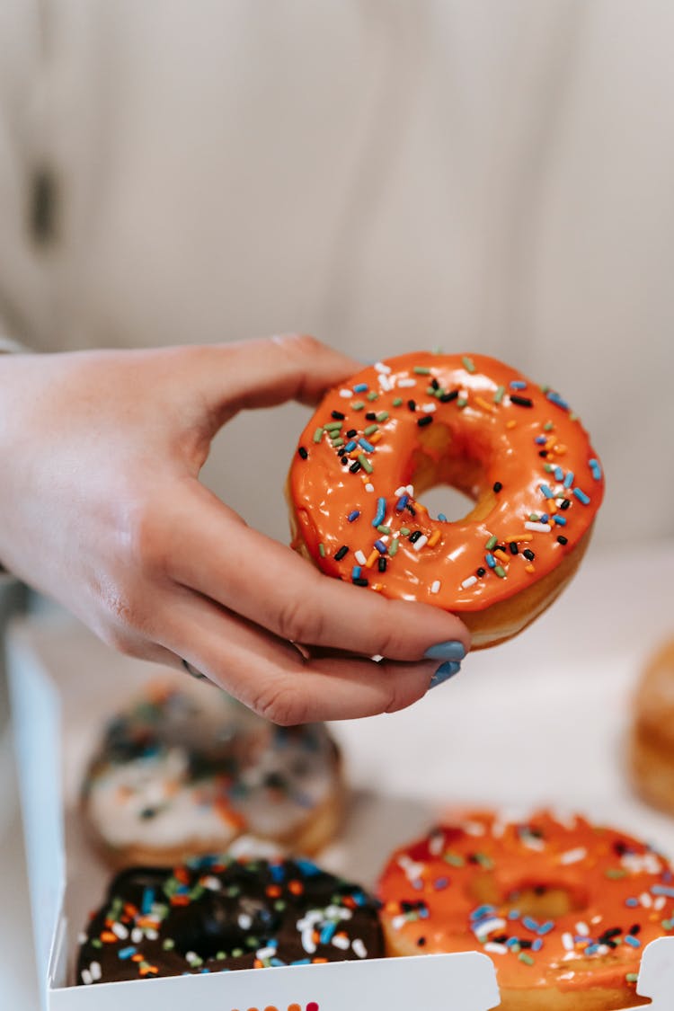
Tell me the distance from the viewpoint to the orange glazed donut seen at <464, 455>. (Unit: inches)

18 in

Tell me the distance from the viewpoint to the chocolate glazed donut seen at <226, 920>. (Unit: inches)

19 in

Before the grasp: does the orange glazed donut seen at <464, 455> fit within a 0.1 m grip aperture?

yes

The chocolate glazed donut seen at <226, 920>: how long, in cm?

9 cm

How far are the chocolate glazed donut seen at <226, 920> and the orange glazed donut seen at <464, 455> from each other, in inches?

6 in

